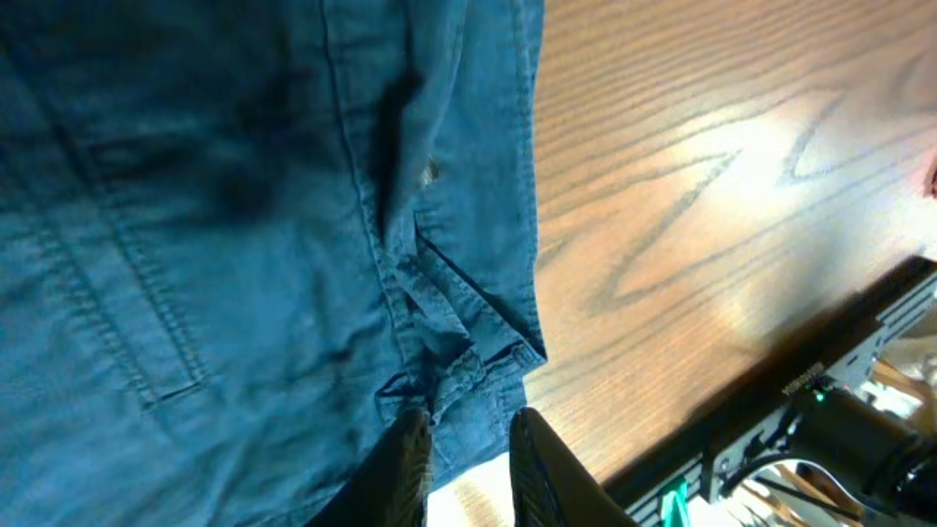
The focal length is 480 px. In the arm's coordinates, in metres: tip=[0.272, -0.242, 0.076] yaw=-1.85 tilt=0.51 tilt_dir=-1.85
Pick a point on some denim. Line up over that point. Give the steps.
Denim: at (268, 198)
Spot straight below the gripper: (345, 264)
Offset right in the picture ≈ -0.020 m
Offset up in the picture ≈ 0.026 m
Picture right, in the arm's axes = (cos(yaw), sin(yaw)) = (cos(-1.85), sin(-1.85)) = (-0.276, -0.961)
Picture up, in the arm's axes = (-sin(yaw), cos(yaw)) = (0.961, -0.276)
Move = offset right × picture right + offset up × picture up = -0.020 × (-0.276, -0.961) + 0.026 × (0.961, -0.276) = (0.031, 0.012) m
Goal = tip + move = (0.272, -0.242) + (0.031, 0.012) = (0.303, -0.230) m
Distance to move = √(0.031² + 0.012²) = 0.033 m
Lined up before moving (within 0.02 m)? 0.033 ≥ 0.02, so no
